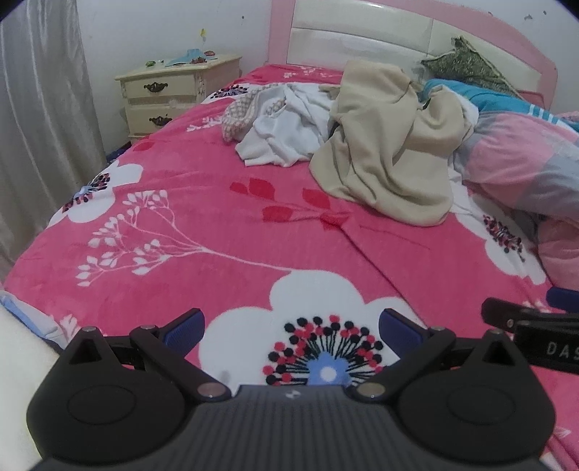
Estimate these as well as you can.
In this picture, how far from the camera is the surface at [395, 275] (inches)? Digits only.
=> 12.5
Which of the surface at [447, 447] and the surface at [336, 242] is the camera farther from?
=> surface at [336, 242]
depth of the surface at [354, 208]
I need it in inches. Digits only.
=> 15.9
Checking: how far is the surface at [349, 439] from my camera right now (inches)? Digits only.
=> 1.7
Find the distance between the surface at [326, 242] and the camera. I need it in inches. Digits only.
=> 13.9
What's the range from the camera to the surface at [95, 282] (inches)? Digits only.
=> 10.6
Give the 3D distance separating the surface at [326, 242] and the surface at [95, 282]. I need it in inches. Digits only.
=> 12.0
